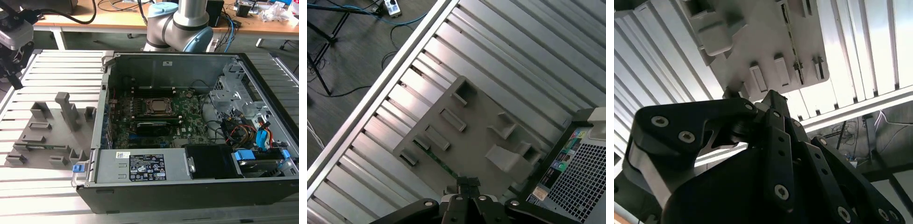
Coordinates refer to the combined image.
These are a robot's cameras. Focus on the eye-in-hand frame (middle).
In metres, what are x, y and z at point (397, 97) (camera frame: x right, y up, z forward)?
(-0.116, 0.035, 0.367)

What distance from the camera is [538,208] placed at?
0.11 m

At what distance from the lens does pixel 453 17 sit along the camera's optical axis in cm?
37.7

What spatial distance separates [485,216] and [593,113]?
1.044 feet

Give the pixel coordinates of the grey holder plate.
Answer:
(470, 135)

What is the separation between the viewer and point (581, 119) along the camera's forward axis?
33.3 centimetres

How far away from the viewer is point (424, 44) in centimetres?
37.2

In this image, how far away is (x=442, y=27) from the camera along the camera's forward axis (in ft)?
1.23

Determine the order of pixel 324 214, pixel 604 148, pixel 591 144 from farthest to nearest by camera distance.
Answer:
pixel 324 214 → pixel 591 144 → pixel 604 148

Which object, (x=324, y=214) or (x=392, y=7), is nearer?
(x=324, y=214)

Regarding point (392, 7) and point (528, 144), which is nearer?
point (528, 144)

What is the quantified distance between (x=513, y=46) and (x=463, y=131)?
0.674ft

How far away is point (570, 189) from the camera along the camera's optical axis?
0.28 metres

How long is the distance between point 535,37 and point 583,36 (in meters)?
0.10

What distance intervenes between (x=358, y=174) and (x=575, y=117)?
1.431ft

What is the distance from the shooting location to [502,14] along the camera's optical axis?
0.38 metres

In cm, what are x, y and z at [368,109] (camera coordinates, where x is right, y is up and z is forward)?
(-17.1, 1.0, 36.4)

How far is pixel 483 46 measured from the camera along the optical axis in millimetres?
377
